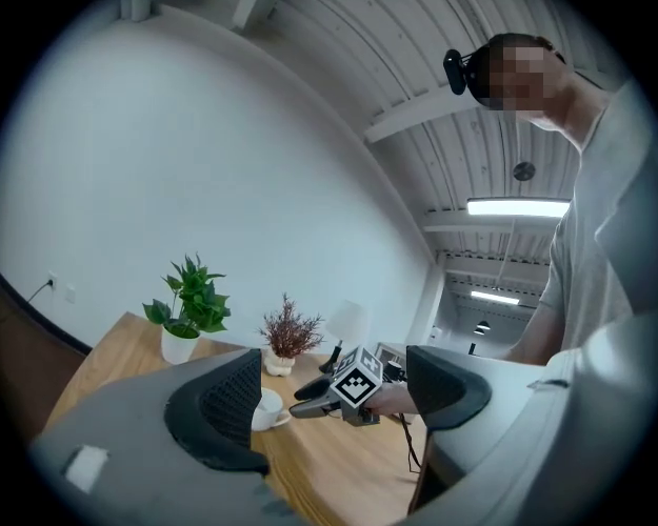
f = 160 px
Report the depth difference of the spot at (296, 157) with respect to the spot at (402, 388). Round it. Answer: Approximately 96 centimetres.
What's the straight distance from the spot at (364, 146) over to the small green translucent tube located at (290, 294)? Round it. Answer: I can't tell, because I don't see any small green translucent tube.
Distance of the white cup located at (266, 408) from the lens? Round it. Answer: Approximately 31 centimetres.
